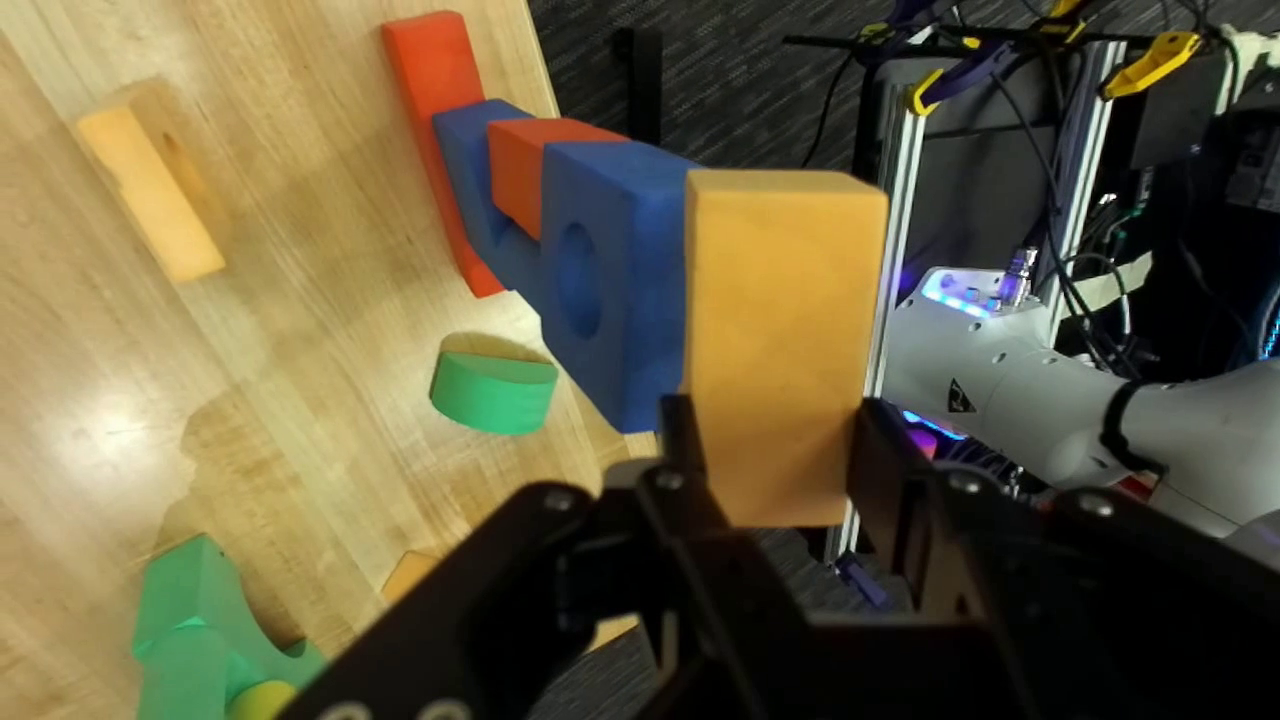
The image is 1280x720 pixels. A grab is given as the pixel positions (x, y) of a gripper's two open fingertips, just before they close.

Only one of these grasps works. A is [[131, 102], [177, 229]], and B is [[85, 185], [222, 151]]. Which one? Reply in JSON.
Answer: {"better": "B", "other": "too_narrow"}

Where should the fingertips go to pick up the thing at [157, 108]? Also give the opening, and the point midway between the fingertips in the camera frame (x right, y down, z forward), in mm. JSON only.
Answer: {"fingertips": [[112, 199], [210, 163]], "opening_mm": 44, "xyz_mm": [-220, -82, 337]}

